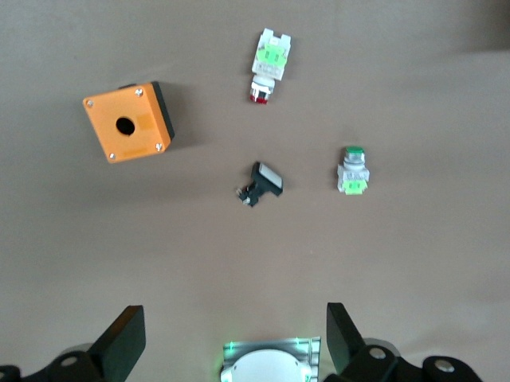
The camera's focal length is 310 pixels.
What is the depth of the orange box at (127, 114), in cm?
34.1
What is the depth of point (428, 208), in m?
0.491
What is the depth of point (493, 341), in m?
0.640
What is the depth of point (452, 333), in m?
0.625
